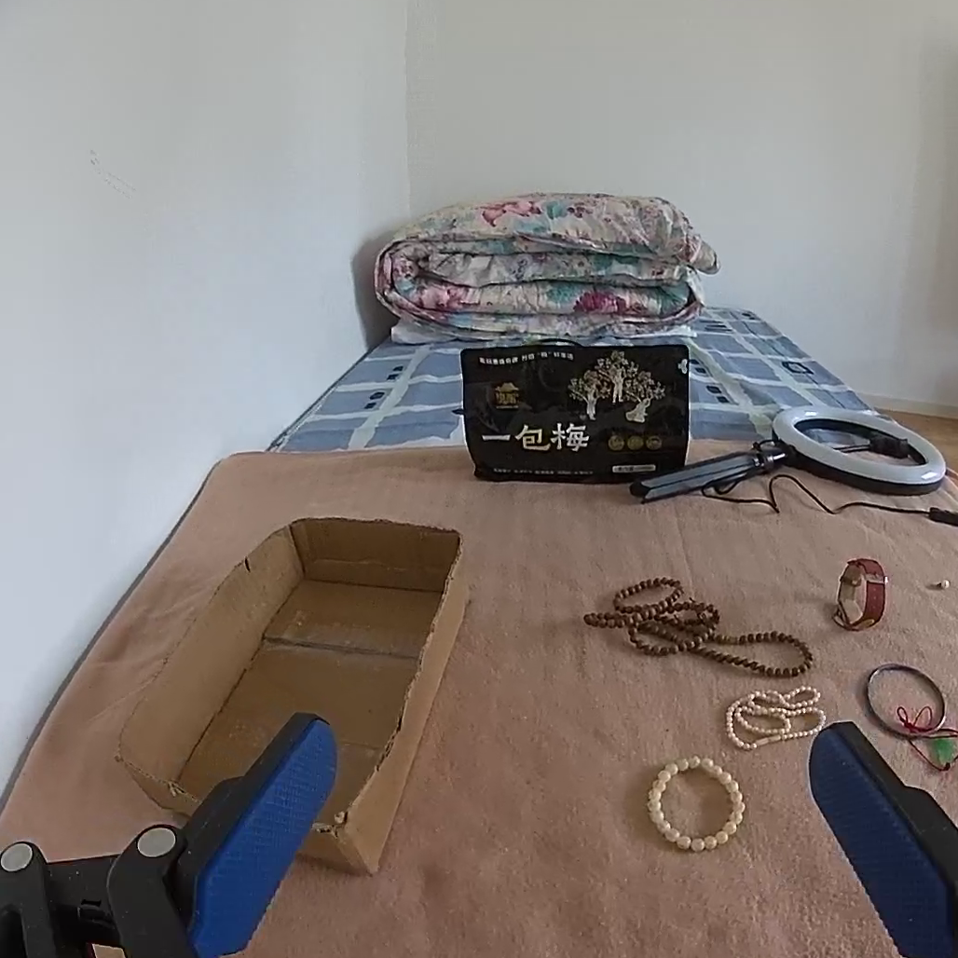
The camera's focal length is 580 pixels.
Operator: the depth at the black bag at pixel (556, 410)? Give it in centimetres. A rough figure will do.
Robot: ~58cm
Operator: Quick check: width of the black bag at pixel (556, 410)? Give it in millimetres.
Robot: ~143mm
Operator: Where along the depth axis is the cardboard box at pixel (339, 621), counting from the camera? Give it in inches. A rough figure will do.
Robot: ~17in
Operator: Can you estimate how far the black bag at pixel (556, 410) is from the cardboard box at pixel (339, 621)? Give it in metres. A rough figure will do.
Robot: ~0.31m
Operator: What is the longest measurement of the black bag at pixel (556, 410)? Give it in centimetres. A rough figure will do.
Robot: ~24cm
